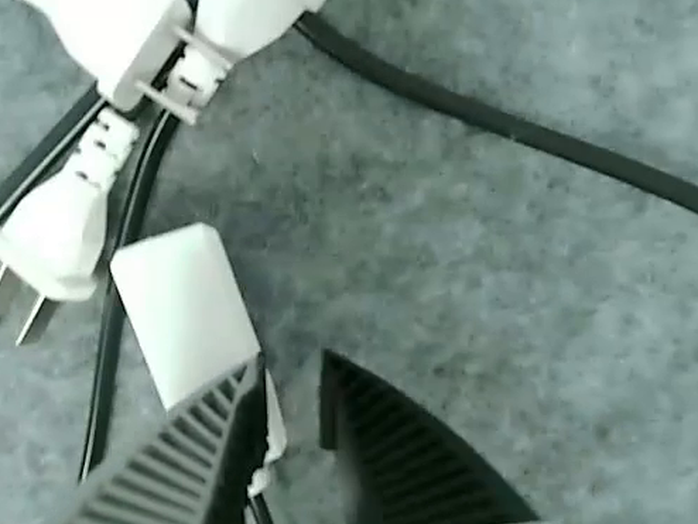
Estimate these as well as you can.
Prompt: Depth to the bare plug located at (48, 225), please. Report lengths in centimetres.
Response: approximately 13.3 centimeters

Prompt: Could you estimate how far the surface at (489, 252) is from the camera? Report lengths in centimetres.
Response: approximately 15.2 centimeters

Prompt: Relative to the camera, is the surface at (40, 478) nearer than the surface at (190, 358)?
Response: no

